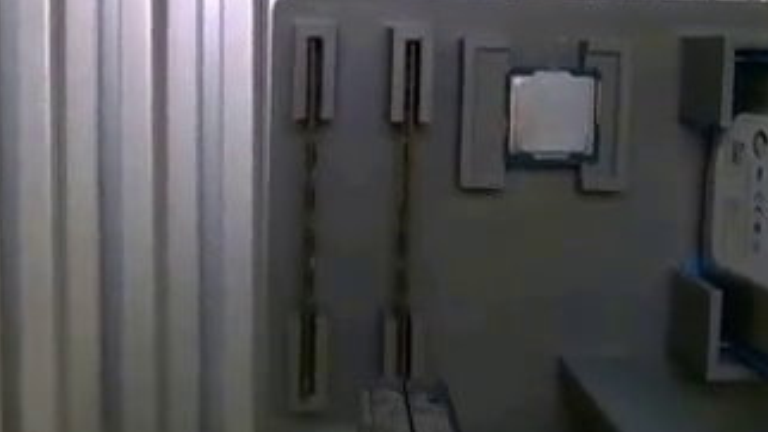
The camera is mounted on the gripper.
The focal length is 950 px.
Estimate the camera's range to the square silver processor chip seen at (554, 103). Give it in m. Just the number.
0.356
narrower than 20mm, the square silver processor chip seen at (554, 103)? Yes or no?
no
